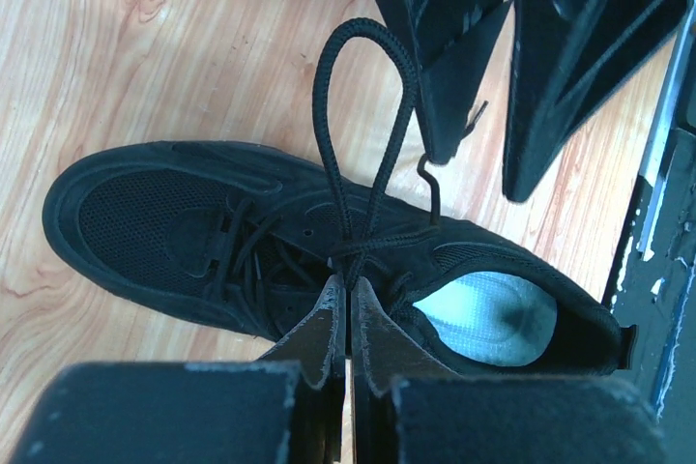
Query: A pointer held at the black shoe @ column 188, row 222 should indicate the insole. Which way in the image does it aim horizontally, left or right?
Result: Right
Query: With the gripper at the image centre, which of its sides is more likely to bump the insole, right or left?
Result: Right
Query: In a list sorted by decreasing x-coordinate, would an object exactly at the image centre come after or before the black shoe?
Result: Before
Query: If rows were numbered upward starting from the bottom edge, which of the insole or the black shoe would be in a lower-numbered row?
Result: The insole
